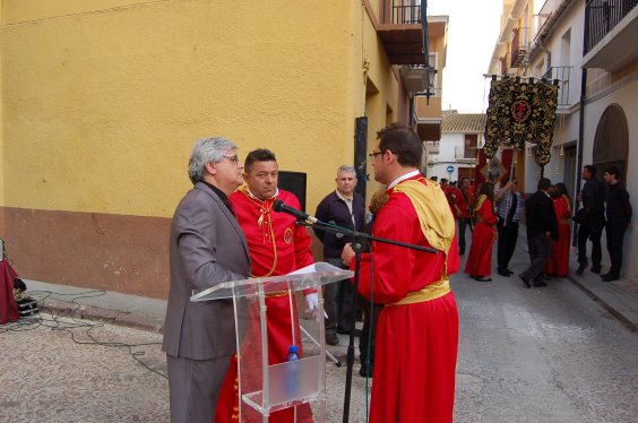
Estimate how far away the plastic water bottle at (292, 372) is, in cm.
248.0
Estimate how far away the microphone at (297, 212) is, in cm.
266.8
